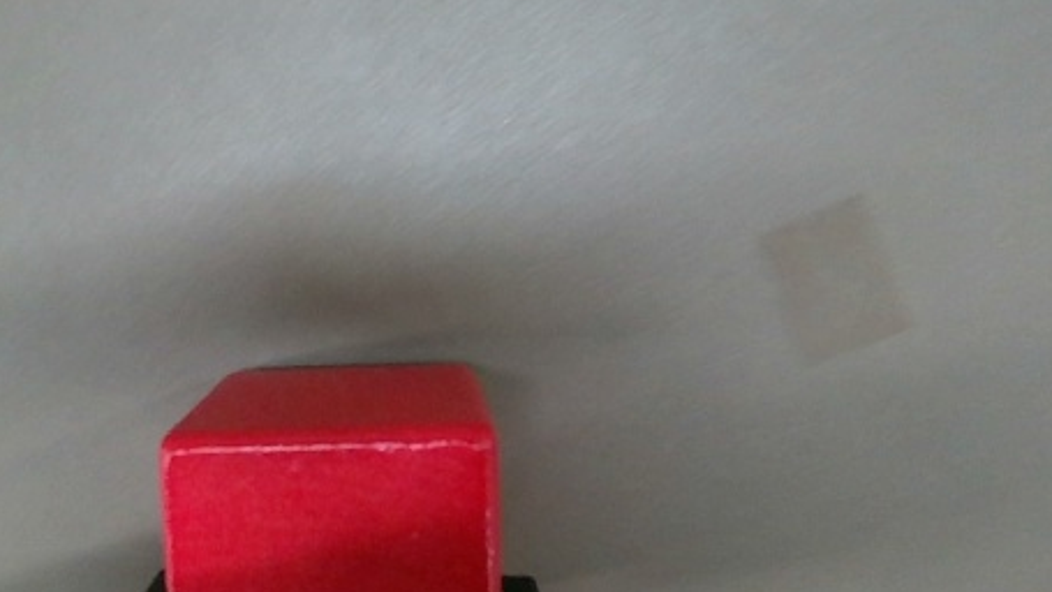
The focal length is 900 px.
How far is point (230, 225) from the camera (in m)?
0.180
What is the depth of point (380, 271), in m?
0.181
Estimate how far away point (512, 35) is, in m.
0.177
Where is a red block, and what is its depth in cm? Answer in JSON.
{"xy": [329, 493], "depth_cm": 13.2}
